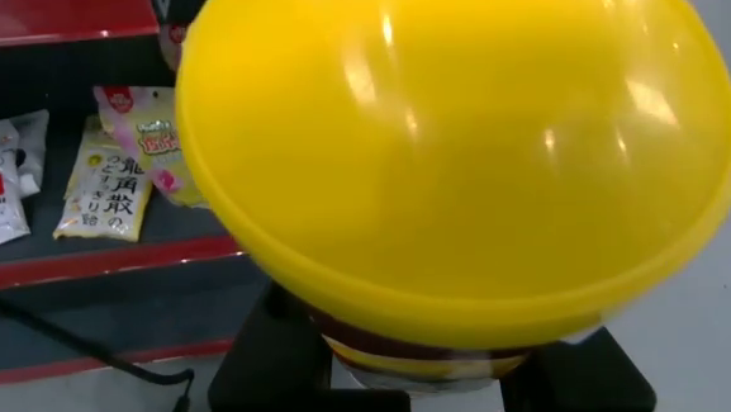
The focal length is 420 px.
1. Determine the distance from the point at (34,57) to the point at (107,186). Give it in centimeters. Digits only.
23.7
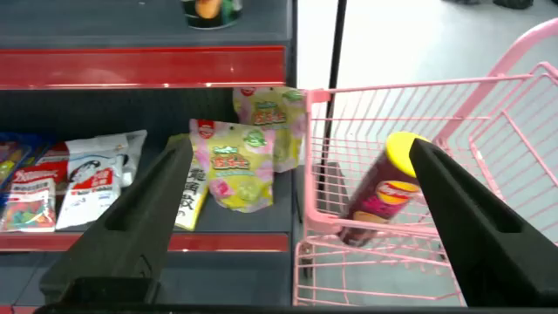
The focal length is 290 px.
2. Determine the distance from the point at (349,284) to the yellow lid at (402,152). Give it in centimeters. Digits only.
83.5
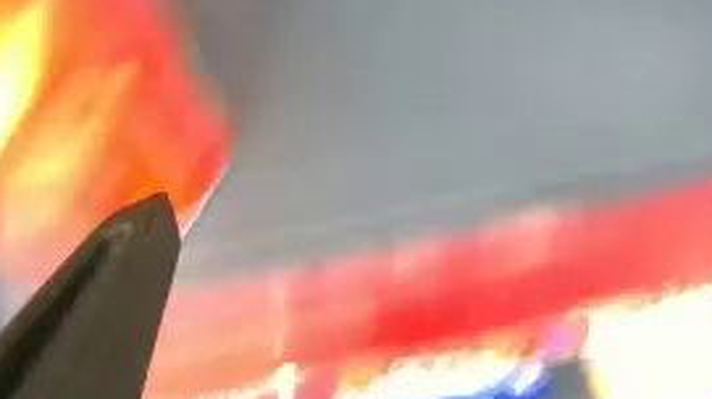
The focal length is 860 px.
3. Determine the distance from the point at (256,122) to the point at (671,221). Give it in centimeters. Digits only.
13.0
